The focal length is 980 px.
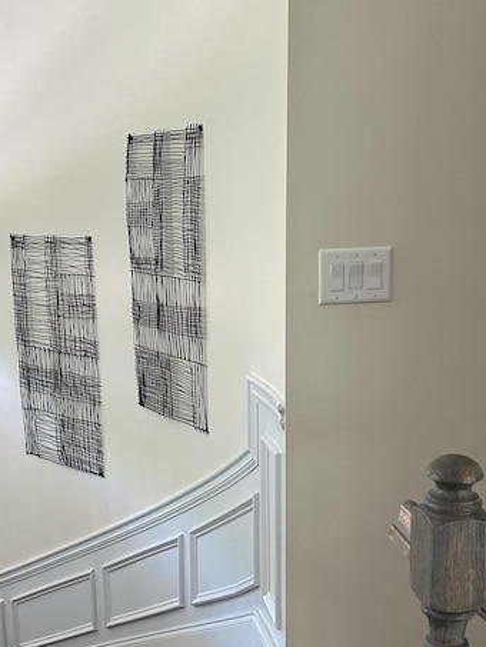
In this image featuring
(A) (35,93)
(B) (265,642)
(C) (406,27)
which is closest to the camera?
(C) (406,27)

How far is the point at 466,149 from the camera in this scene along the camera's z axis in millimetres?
2323

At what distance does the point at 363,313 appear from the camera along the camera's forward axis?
2.33 metres

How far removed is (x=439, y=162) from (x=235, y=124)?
694mm

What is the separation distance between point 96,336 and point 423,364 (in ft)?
5.52

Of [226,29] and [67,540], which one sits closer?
[226,29]

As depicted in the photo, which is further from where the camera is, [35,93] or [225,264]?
[35,93]

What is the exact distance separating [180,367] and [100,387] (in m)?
0.60

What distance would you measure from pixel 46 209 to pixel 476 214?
2021mm

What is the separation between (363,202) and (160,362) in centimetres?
127

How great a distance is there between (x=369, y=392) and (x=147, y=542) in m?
1.52

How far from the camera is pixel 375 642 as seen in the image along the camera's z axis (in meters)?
2.48

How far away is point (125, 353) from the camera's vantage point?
3.60 meters

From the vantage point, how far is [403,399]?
7.80 ft

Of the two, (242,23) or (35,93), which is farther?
(35,93)

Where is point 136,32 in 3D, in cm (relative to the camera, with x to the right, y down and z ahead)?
(-35, -94, 331)

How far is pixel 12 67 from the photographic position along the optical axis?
12.9 feet

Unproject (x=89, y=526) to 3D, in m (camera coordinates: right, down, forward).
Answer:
(-0.63, 0.83, 3.94)

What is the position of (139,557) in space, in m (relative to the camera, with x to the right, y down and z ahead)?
(-0.39, 0.88, 3.62)

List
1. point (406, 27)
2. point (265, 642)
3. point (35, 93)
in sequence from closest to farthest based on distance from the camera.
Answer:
point (406, 27) → point (265, 642) → point (35, 93)

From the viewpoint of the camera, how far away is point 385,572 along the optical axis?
245cm

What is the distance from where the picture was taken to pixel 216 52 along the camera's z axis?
2.86 meters

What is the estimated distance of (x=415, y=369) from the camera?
7.78 feet
